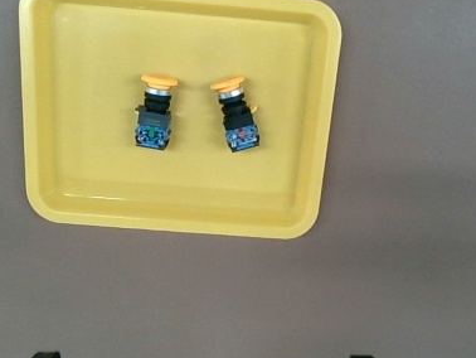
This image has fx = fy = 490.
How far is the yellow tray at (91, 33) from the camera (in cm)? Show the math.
Real size ≈ 33.1 cm
Edges: (23, 96), (329, 122)
Size in the image = √((329 − 23)² + (122 − 96)²) = 307 px
Depth = focal length × real size ÷ size in the image = 490 × 33.1 ÷ 307 = 52.8 cm
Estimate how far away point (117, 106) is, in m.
0.550
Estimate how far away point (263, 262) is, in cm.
60.6
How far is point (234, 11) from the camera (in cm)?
51.3
